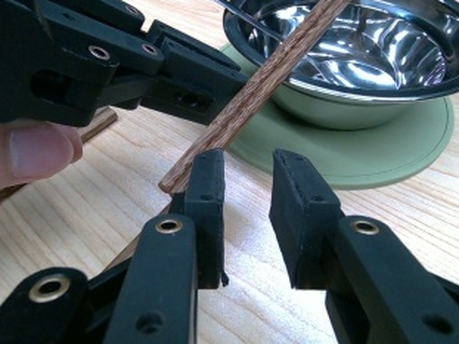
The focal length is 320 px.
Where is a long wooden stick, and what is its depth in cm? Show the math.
Location: (264, 73)
Edge pixels: (248, 80), (269, 98)
Size in the image = √((269 - 248)² + (98 - 80)²) = 28 px
Physical size ≈ 1.1 cm
Depth = focal length × physical size / size in the image = 320 × 1.1 / 28 = 12.6 cm
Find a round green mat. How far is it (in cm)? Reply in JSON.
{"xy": [369, 154], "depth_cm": 17.4}
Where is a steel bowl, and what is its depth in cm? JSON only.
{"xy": [384, 40], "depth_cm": 20.5}
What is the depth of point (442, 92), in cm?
13.1
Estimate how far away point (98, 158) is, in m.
0.18
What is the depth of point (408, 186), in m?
0.17
